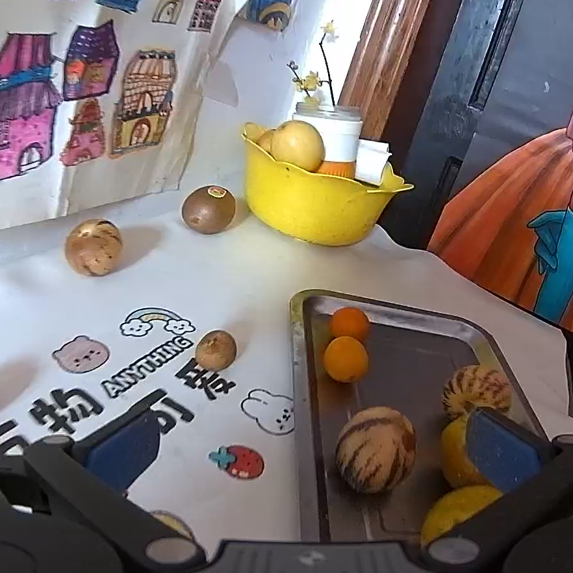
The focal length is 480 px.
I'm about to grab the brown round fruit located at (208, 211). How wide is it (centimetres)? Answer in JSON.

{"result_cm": 5.4}

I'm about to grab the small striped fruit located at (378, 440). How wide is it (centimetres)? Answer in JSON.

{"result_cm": 4.5}

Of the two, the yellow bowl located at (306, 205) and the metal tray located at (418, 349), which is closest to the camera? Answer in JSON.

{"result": "metal tray"}

